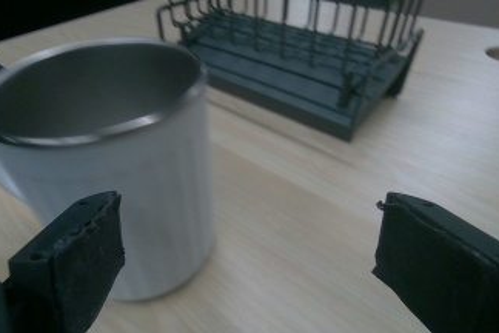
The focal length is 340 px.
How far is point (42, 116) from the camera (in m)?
0.149
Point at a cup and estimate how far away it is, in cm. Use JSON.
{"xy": [63, 148], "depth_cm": 10.6}
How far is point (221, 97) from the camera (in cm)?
32.6
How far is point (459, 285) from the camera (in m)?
0.066
